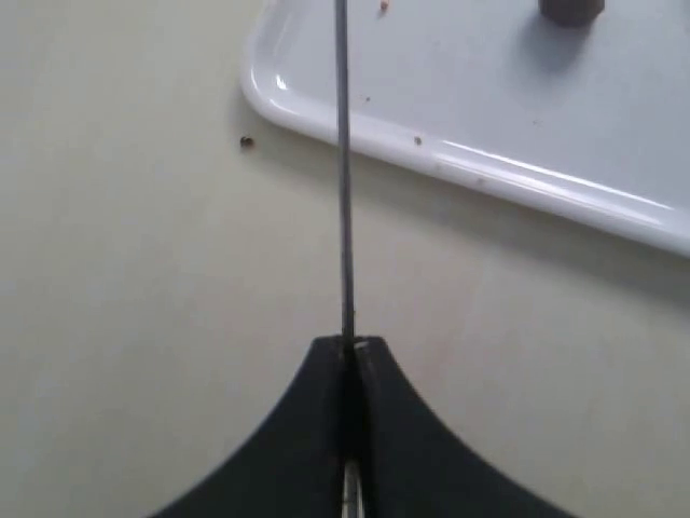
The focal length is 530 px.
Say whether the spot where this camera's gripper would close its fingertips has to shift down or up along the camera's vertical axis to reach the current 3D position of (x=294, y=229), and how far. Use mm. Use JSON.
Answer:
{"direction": "up", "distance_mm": 34}

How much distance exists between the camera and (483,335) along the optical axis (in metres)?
0.193

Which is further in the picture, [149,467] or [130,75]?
[130,75]

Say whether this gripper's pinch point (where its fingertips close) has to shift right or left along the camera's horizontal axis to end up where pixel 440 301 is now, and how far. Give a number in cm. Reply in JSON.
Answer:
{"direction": "right", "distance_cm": 3.5}

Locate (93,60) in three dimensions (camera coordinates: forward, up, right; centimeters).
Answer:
(26.2, 8.5, -12.2)

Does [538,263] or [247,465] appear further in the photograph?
[538,263]

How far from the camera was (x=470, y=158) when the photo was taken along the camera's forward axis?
0.671 feet

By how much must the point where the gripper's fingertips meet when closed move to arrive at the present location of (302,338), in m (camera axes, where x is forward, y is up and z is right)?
(0.088, -0.009, -0.018)

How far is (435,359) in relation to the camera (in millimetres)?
195

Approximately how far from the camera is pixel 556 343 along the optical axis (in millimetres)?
188

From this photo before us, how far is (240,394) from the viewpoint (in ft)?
0.680

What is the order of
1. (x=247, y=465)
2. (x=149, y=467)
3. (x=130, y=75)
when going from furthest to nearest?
(x=130, y=75) → (x=149, y=467) → (x=247, y=465)

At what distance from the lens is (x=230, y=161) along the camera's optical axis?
0.232 metres

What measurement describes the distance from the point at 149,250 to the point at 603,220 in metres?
0.180

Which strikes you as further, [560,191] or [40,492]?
[40,492]

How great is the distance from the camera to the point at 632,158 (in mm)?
195

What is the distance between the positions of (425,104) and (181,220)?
0.375ft

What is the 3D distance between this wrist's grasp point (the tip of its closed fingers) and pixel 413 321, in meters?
0.084

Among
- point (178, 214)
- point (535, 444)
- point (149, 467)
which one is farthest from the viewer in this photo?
point (178, 214)

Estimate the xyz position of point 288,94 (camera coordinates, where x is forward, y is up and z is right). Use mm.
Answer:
(230, 61, -24)

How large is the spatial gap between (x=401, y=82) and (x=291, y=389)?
16.2 centimetres

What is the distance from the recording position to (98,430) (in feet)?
0.705

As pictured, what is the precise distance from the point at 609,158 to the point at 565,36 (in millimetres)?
53

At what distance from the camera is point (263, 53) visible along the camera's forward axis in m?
0.235

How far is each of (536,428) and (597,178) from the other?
0.092 metres

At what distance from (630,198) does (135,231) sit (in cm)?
19.8

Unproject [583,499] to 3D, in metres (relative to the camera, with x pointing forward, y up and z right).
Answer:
(0.176, -0.086, 0.079)
